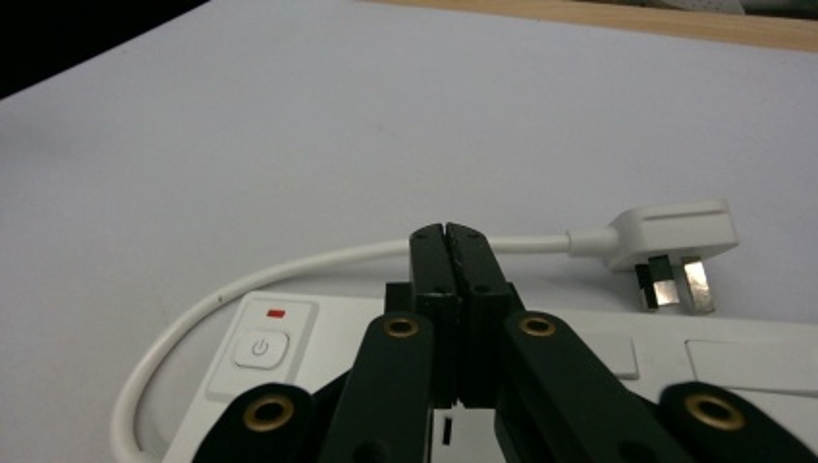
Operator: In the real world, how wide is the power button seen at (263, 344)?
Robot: 1.2 cm.
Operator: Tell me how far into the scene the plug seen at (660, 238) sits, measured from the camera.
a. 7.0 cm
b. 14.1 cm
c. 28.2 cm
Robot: b
